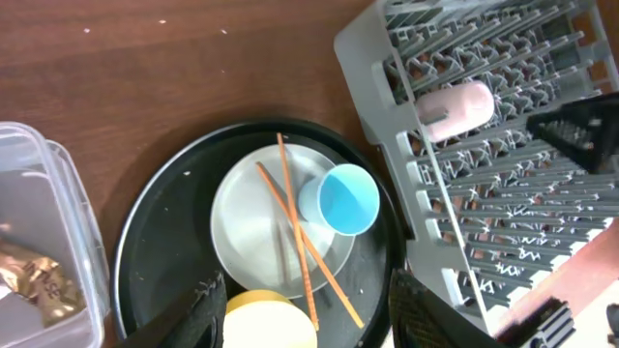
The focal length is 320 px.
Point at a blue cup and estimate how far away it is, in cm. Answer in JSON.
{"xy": [338, 196], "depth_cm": 37.3}
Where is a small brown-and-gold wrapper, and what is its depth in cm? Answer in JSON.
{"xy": [33, 276], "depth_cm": 27.9}
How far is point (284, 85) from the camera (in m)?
0.425
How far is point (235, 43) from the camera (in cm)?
40.5
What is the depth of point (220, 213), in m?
0.364
